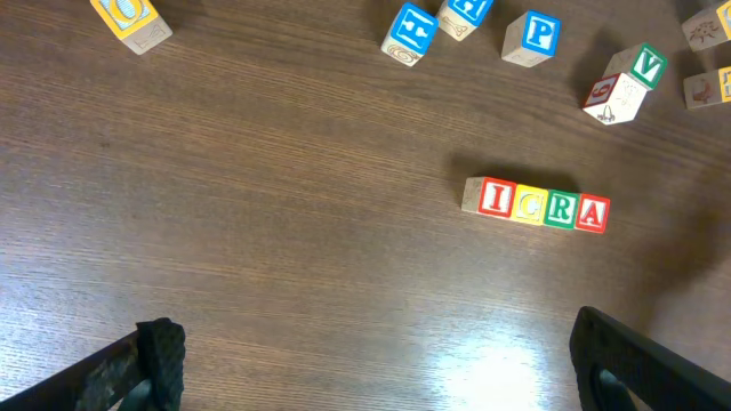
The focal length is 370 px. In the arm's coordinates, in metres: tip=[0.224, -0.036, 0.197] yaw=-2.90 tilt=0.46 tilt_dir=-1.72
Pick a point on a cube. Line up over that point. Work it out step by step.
Cube: at (618, 93)
Going straight down, the gripper lands at: (316, 239)
Error right in the image ≈ 0.252 m
Error up in the image ≈ 0.124 m
Image right, in the arm's axes = (cos(yaw), sin(yaw)) = (cos(-2.90), sin(-2.90)) = (-0.971, -0.239)
Image up, in the arm's axes = (-sin(yaw), cos(yaw)) = (0.239, -0.971)
Move = error right × image right + error up × image up = 0.252 × (-0.971, -0.239) + 0.124 × (0.239, -0.971) = (-0.215, -0.181) m
New position = tip + move = (0.224, -0.036) + (-0.215, -0.181) = (0.009, -0.217) m
Length of the move = √((-0.215)² + (-0.181)²) = 0.281 m
Lined up before moving (within 0.02 m)? 0.281 ≥ 0.02, so no
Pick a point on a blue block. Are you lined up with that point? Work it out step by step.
Blue block: at (541, 32)
Going straight down, the gripper lands at: (316, 239)
Error right in the image ≈ 0.177 m
Error up in the image ≈ 0.168 m
Image right, in the arm's axes = (cos(yaw), sin(yaw)) = (cos(-2.90), sin(-2.90)) = (-0.971, -0.239)
Image up, in the arm's axes = (-sin(yaw), cos(yaw)) = (0.239, -0.971)
Move = error right × image right + error up × image up = 0.177 × (-0.971, -0.239) + 0.168 × (0.239, -0.971) = (-0.132, -0.205) m
New position = tip + move = (0.224, -0.036) + (-0.132, -0.205) = (0.092, -0.241) m
Length of the move = √((-0.132)² + (-0.205)²) = 0.244 m
Lined up (within 0.02 m)? 0.244 ≥ 0.02, so no
